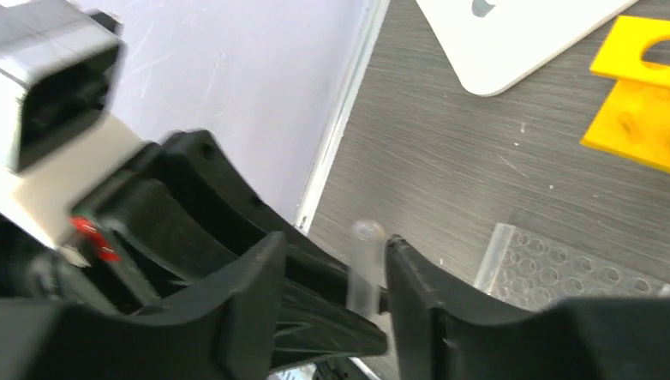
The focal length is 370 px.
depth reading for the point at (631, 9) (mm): 321
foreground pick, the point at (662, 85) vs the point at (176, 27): point at (662, 85)
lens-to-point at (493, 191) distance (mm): 387
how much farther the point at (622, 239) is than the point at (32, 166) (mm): 181
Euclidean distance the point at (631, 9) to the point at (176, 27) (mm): 462
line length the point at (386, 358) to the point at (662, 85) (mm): 380
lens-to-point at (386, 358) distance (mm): 452
